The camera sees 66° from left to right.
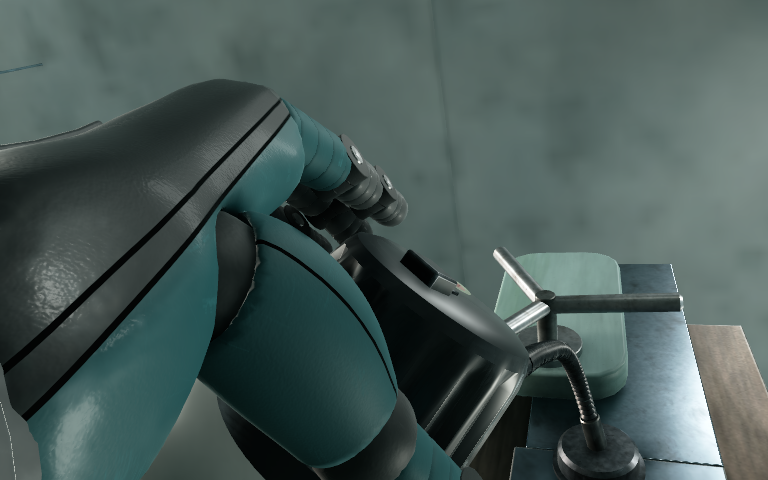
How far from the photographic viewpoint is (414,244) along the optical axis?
7.995ft

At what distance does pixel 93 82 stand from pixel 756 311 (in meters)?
2.83

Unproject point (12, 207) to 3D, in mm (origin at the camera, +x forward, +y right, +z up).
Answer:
(62, -39, 3)

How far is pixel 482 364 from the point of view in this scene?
6.22 inches

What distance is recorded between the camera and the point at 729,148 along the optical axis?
1.93 m

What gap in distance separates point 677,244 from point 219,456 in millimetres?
2238

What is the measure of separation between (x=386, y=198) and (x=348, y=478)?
109mm

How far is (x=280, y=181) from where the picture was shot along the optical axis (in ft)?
0.39

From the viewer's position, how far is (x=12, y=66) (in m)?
2.68

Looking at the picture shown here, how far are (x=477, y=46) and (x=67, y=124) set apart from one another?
1929 mm

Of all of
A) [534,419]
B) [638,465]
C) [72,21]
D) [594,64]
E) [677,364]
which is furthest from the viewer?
[72,21]

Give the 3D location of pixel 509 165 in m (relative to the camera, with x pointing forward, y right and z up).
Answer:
(2.172, 0.464, 0.275)

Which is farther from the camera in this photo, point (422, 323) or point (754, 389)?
point (754, 389)

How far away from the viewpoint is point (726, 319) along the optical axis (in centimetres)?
216.8

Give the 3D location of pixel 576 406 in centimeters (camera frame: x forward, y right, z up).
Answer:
(67.6, 22.1, -19.2)

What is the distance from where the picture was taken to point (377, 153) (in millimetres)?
2315

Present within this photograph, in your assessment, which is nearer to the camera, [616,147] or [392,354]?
[392,354]

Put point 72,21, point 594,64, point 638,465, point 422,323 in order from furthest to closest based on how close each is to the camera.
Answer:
point 72,21, point 594,64, point 638,465, point 422,323

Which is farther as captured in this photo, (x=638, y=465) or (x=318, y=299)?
(x=638, y=465)

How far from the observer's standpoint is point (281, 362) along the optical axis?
9.1 centimetres

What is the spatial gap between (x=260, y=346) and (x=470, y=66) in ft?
6.88

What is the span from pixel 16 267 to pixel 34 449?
0.02 metres

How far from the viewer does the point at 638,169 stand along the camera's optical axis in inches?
80.28
